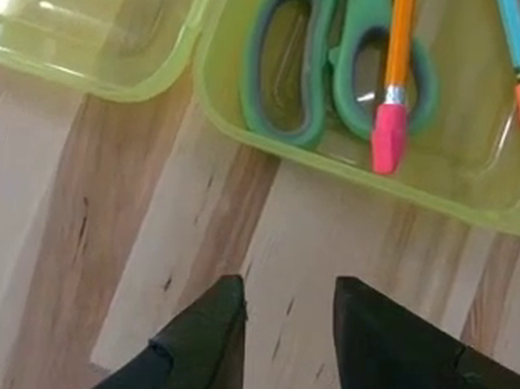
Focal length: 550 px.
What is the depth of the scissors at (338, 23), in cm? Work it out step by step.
Actual span ≈ 5.2 cm
Opposite edges: (260, 9), (390, 33)
Apparent span = √((390 - 260)² + (33 - 9)²) = 132 px
Distance = focal length · actual span / apparent span = 550 · 5.2 / 132 = 21.7 cm
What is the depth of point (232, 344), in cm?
7.8
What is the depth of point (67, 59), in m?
0.234
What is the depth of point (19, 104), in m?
0.235
